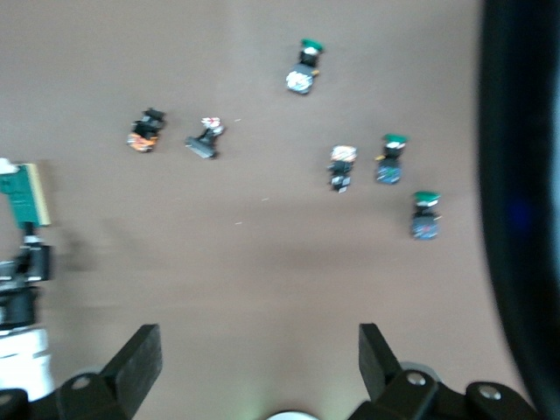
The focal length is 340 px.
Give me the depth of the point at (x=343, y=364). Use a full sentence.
From the lens, the point at (x=343, y=364) is about 66.1 cm away.
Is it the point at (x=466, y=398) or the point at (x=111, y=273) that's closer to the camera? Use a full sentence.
For the point at (x=466, y=398) versus the point at (x=111, y=273), closer to the camera is the point at (x=466, y=398).
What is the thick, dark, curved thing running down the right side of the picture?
It looks like a glossy black tube or cable, close to the camera and out of focus.
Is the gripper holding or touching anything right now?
No, its black jaws are open and nothing is between them.
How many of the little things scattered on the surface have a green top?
Three.
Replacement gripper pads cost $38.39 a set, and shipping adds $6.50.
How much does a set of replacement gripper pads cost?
$38.39 a set.
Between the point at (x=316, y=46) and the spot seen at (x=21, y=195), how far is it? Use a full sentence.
The point at (x=316, y=46) lies at a distance from the spot seen at (x=21, y=195) of about 58.5 cm.
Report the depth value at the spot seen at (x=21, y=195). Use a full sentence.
Measured from the camera, the spot seen at (x=21, y=195) is 61.4 cm away.
